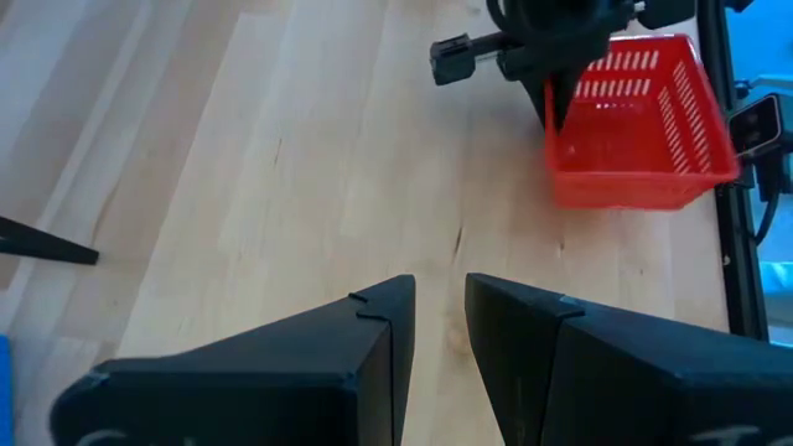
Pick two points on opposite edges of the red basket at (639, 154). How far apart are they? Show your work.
Actual size ≈ 14.5 cm
Edge pixels: (636, 39), (644, 208)
Size in the image = √((644 − 636)² + (208 − 39)²) = 169 px
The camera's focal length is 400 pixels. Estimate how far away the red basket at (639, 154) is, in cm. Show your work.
Distance from the camera = focal length × actual size / size in the image = 400 × 14.5 / 169 = 34.3 cm
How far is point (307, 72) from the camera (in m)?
0.386
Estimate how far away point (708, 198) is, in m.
0.387
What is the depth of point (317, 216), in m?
0.339
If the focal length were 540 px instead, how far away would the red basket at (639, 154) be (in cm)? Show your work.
Distance from the camera = focal length × actual size / size in the image = 540 × 14.5 / 169 = 46.3 cm
